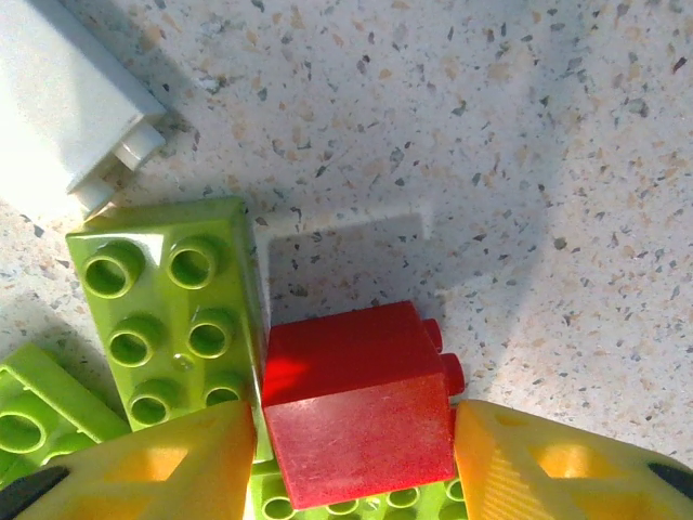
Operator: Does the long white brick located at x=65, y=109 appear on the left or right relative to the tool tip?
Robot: Left.
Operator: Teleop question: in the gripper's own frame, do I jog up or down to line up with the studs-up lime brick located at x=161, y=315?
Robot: Up.
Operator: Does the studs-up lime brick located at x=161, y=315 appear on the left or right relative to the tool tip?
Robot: Left.
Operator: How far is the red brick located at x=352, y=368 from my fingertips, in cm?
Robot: 1.2 centimetres.
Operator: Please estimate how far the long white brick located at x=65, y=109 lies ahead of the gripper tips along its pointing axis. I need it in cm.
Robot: 1.2 centimetres.
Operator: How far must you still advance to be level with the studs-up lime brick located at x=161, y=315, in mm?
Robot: 6 millimetres.
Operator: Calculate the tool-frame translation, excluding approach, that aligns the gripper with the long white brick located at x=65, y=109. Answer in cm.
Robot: 5.3 centimetres to the left and 6.4 centimetres up.
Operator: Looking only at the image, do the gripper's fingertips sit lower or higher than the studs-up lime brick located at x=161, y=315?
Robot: Lower.
